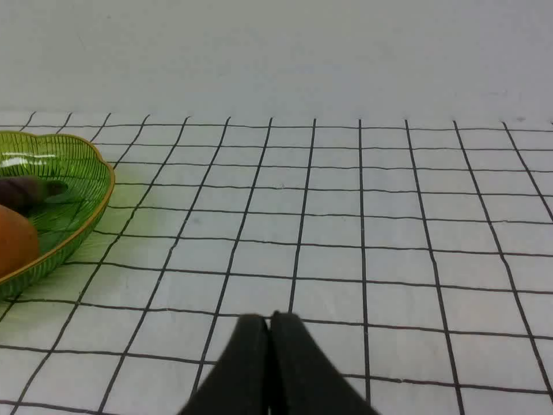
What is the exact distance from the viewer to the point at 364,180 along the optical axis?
1.581ft

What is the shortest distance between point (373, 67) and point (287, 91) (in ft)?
0.308

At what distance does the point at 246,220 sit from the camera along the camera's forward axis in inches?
17.22

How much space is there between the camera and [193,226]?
432mm

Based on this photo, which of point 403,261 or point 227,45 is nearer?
point 403,261

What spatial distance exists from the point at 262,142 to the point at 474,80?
22.3 centimetres

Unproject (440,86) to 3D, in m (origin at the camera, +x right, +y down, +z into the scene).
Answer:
(0.169, -0.125, 0.555)

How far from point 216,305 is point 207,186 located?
0.516 feet

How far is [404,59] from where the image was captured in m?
0.542

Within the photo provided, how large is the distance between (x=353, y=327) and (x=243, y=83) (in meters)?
0.333

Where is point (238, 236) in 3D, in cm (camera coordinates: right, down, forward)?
(-3.1, 2.3, 41.9)

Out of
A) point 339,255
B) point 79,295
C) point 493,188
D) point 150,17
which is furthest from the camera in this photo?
point 150,17

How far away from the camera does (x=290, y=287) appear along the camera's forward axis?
368 mm

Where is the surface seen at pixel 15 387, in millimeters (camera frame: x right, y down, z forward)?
(-155, 107, 303)

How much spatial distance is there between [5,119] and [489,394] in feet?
1.927

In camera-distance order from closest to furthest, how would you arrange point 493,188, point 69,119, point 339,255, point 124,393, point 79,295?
point 124,393, point 79,295, point 339,255, point 493,188, point 69,119

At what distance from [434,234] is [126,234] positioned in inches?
9.73

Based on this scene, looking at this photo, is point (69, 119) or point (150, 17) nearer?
point (150, 17)

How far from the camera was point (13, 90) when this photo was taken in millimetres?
614

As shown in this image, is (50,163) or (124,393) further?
(50,163)

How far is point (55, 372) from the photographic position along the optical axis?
0.312m

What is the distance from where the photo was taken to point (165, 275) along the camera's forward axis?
38.2 centimetres

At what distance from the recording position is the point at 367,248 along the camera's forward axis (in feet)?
1.317
